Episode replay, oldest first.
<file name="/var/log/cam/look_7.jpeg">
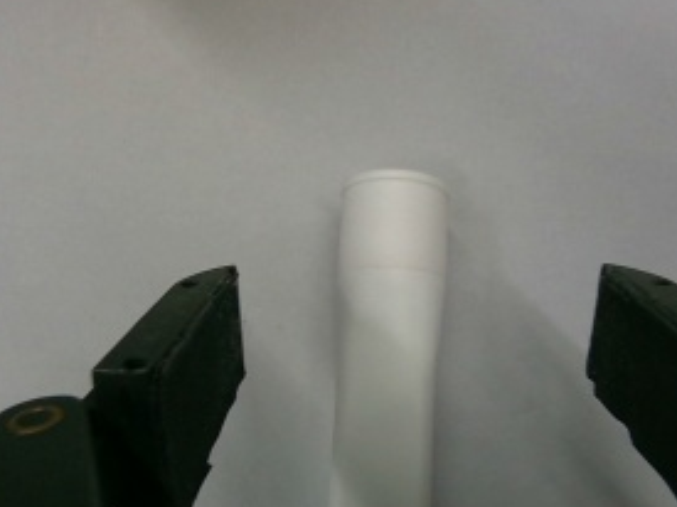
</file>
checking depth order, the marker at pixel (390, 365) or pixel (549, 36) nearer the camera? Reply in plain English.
Comparing the marker at pixel (390, 365) and pixel (549, 36), the smaller distance from the camera belongs to the marker at pixel (390, 365).
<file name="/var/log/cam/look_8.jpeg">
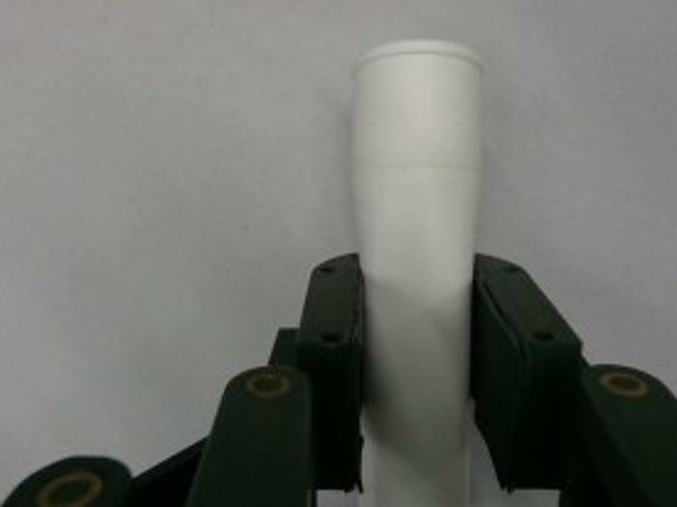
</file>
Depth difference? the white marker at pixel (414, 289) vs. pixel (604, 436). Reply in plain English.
The distance from the camera to the white marker at pixel (414, 289) exceeds that to pixel (604, 436) by 28 millimeters.
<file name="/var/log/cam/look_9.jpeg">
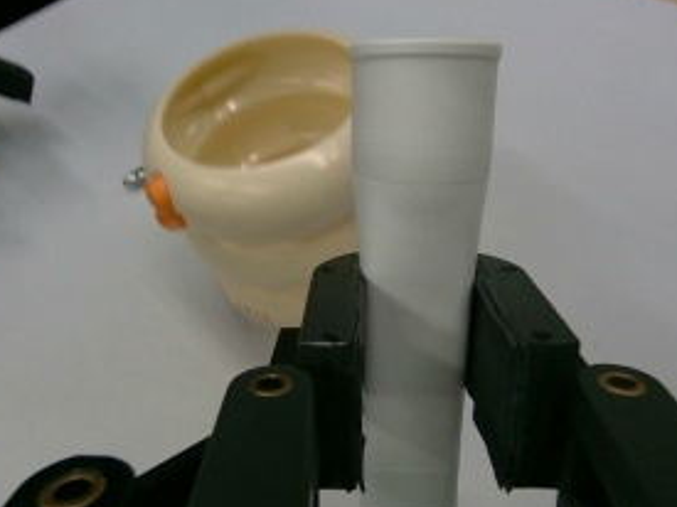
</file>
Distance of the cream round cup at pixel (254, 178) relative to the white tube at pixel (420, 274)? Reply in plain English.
Taking depth into account, the white tube at pixel (420, 274) and the cream round cup at pixel (254, 178) are 102 millimeters apart.
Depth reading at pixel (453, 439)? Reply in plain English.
The z-distance from the camera to pixel (453, 439) is 91 millimeters.
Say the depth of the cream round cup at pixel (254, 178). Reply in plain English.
Looking through the camera, the cream round cup at pixel (254, 178) is about 176 millimeters away.
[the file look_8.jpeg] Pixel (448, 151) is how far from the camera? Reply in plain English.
The depth at pixel (448, 151) is 86 millimeters.
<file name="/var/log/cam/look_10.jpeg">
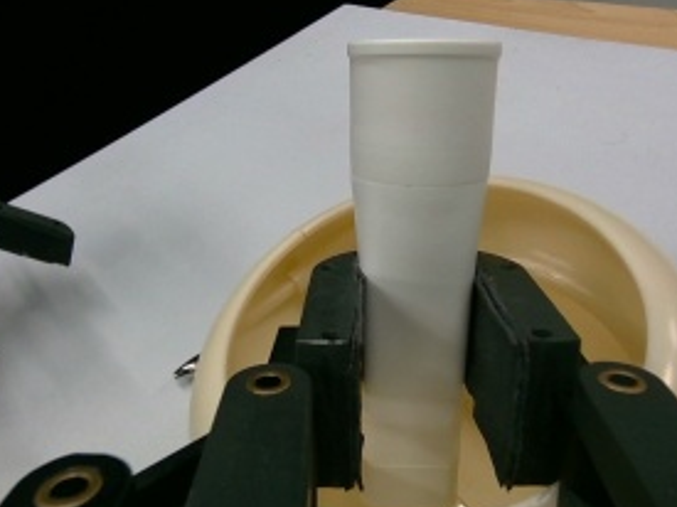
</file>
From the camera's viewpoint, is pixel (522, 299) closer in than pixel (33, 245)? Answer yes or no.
Yes
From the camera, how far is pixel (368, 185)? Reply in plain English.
The distance between the camera and pixel (368, 185) comes out to 86 millimeters.
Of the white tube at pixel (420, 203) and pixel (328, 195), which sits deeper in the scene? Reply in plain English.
Given the white tube at pixel (420, 203) and pixel (328, 195), the farther one from the lens is pixel (328, 195).
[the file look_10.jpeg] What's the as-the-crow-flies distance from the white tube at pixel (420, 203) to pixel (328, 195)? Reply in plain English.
The 3D distance between the white tube at pixel (420, 203) and pixel (328, 195) comes to 230 millimeters.
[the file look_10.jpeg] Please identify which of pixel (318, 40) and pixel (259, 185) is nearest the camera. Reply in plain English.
Between pixel (318, 40) and pixel (259, 185), the one more in the foreground is pixel (259, 185).
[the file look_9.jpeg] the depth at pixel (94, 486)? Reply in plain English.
As far as I can tell, pixel (94, 486) is 58 millimeters from the camera.
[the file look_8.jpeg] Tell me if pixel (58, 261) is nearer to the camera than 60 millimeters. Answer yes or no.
No
